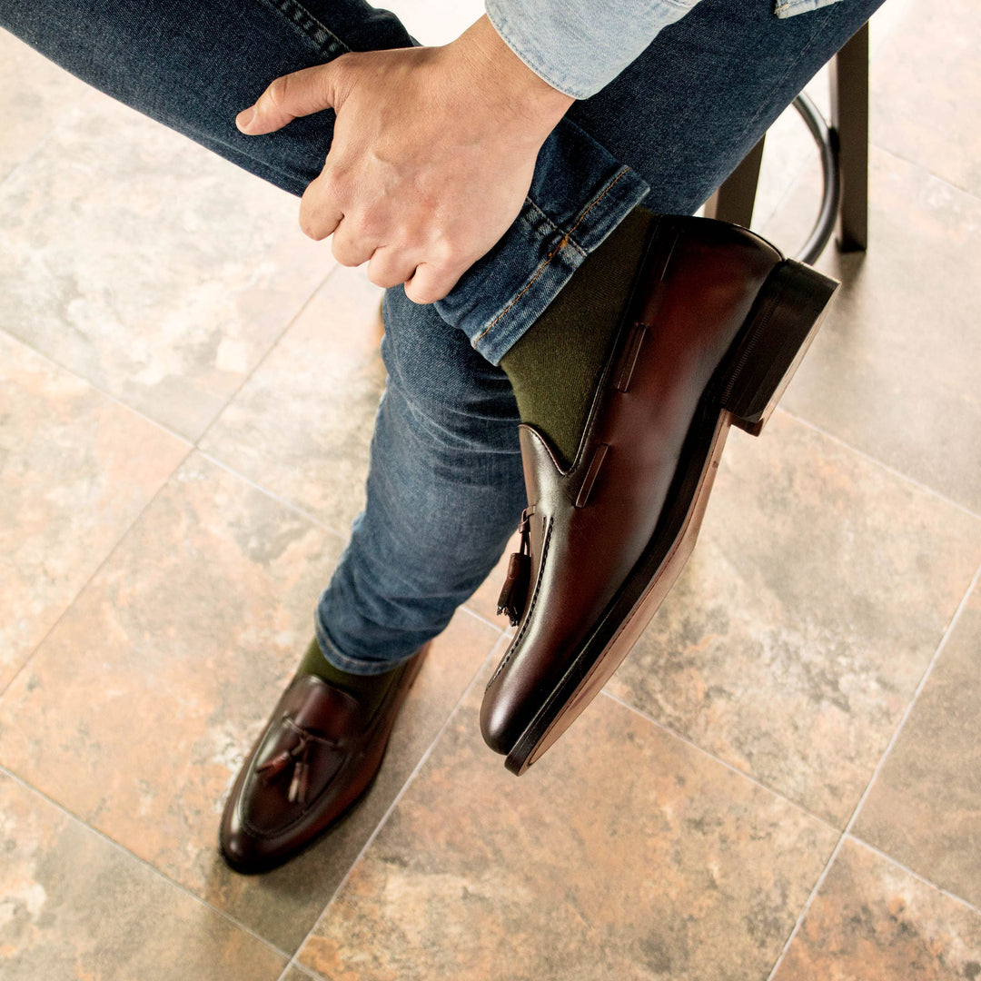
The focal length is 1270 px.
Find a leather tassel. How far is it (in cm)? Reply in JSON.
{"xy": [517, 577], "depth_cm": 64.3}
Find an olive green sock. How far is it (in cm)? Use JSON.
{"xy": [575, 338], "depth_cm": 59.3}
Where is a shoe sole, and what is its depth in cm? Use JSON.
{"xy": [688, 487], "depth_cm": 62.4}
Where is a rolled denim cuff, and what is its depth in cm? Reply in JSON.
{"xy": [543, 242], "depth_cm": 57.2}
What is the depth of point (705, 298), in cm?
60.6
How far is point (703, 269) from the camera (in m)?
0.602
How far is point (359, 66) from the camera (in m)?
0.542
